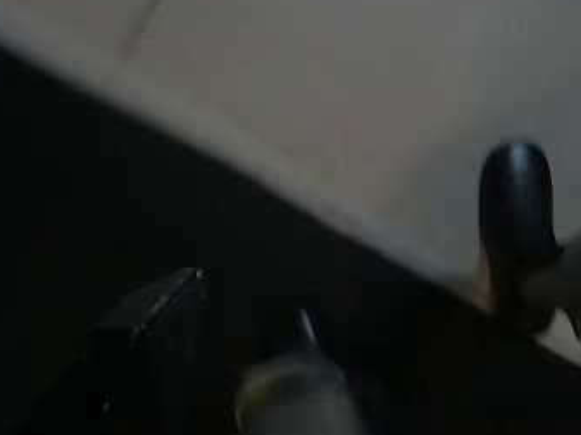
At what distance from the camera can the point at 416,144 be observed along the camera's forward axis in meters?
0.652

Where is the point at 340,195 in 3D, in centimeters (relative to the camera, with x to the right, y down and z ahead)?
(4.7, -2.0, 64.4)

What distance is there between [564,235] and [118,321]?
0.665 m

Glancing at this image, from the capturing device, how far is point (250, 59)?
2.052 feet

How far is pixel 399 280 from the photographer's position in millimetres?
687

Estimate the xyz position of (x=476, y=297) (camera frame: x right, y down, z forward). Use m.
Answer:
(0.184, 0.079, 0.675)

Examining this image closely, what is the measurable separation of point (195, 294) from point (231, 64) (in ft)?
1.744

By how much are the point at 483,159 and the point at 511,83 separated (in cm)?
7.8

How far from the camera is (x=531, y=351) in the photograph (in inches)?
28.19

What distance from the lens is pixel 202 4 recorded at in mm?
618

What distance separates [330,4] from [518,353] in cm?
40.2

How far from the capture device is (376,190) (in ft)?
2.115

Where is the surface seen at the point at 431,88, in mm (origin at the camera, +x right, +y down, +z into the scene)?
(134, -122, 652)

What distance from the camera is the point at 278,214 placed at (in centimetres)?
68.6

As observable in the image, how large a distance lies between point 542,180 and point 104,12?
425mm

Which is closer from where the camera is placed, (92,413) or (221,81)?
(92,413)

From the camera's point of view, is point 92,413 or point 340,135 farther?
point 340,135

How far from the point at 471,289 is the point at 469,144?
143 mm

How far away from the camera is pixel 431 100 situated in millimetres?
653

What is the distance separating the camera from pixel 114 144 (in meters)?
0.666
